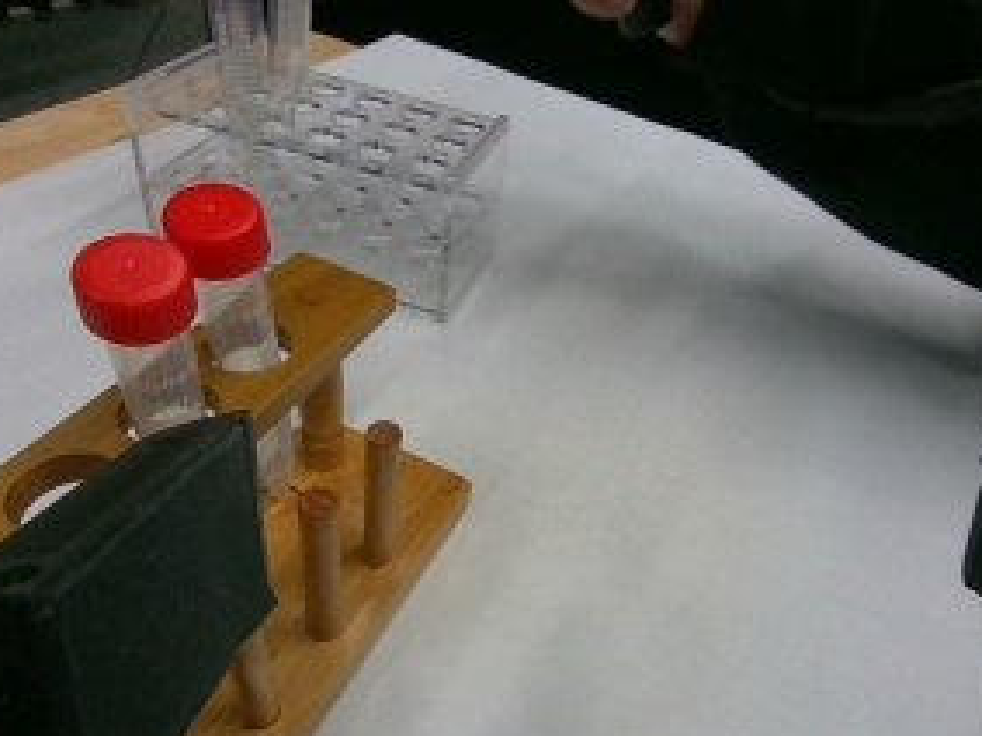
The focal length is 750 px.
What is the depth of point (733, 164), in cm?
54.2
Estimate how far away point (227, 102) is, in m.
0.337
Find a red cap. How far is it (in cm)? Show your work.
Location: (216, 227)
Opposite edges: (216, 185), (216, 279)
Size in the image = 279 - 185 = 94 px
Real size ≈ 2.1 cm
Distance = focal length · real size / size in the image = 750 · 2.1 / 94 = 16.8 cm
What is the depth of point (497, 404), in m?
0.326
